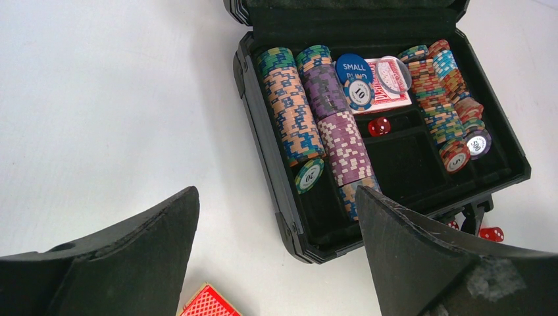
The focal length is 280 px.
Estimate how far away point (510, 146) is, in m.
0.352
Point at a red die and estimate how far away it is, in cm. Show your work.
Pixel: (378, 125)
Edge pixels: (369, 129), (390, 123)
Apparent span = sqrt((390 - 369)^2 + (129 - 123)^2) = 22 px
Actual span: about 2.4 cm
Distance from the camera = focal length * actual span / apparent span = 280 * 2.4 / 22 = 30.5 cm
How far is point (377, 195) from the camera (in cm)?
12.7
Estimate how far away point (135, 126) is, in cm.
25.2
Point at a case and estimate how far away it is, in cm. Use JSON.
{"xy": [366, 27], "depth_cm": 31.4}
